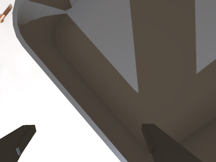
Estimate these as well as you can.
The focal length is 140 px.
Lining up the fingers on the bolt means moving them 0.17 metres to the left and 0.09 metres up.
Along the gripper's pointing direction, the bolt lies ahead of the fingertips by 0.19 metres.
